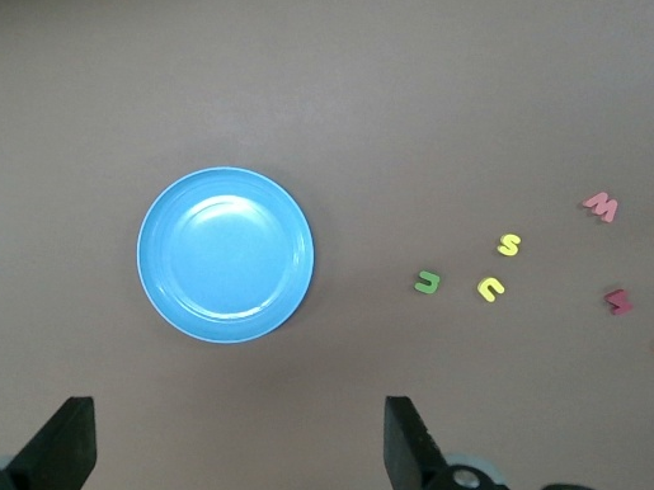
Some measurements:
How far is the blue plate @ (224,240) displaced sideways from the gripper fingers?
A) left: 1.8 inches
B) right: 1.8 inches
A)

The blue plate: how far in front of the fingers, along the direction the hand points?
A) 30.6 inches
B) 15.9 inches
C) 112.6 inches
D) 58.7 inches
B)

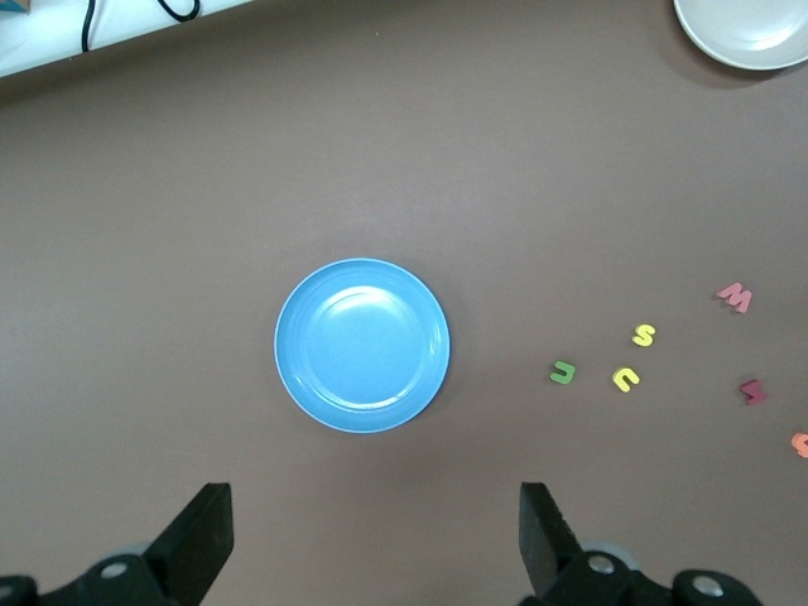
How far is the blue plate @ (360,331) displaced sideways from the gripper fingers?
A) left: 1.8 inches
B) right: 1.8 inches
A)

The blue plate: how far in front of the fingers, along the direction the hand points?
A) 36.7 inches
B) 15.9 inches
C) 10.5 inches
D) 24.2 inches
B)

